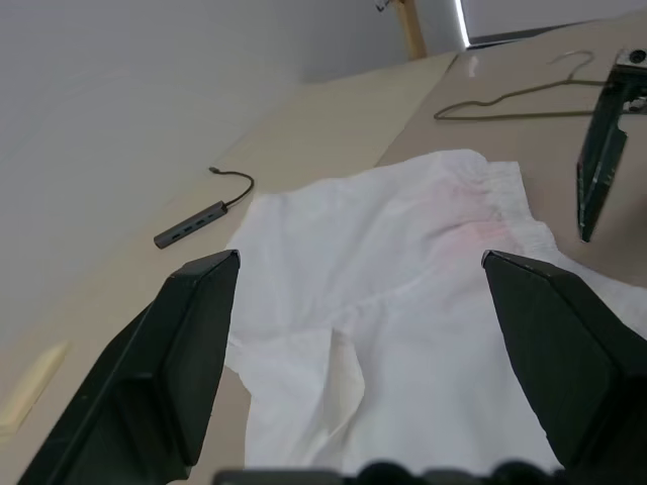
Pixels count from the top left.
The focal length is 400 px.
The spot at (x=289, y=298) farther than the spot at (x=553, y=250) by? 99 millimeters
What's the distance from my viewpoint to the spot at (x=494, y=109)? 509 millimeters
Depth of the spot at (x=437, y=313) from the viewer? 296 millimeters
The spot at (x=448, y=254) is how far from the camera? 330 millimeters
What is the Euclidean distance between the spot at (x=448, y=254) and the spot at (x=494, y=109)? 281 millimeters
Is the spot at (x=341, y=401) further away from the camera than the spot at (x=329, y=332)? no
What's the as-the-crow-flies distance from the spot at (x=341, y=401) to the spot at (x=289, y=298)? 129 millimeters
